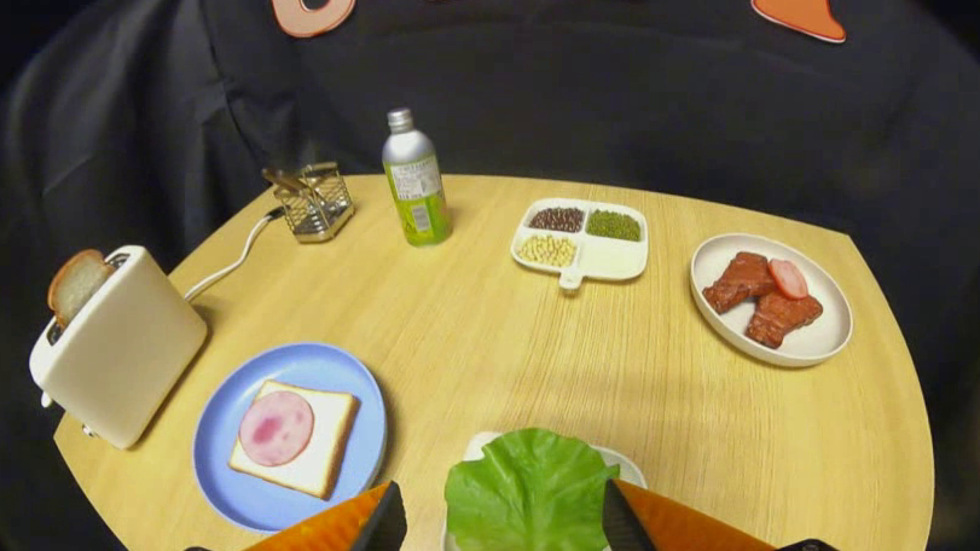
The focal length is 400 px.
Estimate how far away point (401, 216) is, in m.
0.463
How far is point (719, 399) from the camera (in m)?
0.306
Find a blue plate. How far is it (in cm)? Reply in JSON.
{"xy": [260, 505], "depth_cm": 25.1}
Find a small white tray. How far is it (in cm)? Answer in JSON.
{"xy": [609, 257], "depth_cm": 42.9}
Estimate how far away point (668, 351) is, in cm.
34.7
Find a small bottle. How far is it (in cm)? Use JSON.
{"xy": [411, 164], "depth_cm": 39.6}
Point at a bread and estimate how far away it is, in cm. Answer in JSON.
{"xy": [308, 475], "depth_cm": 26.2}
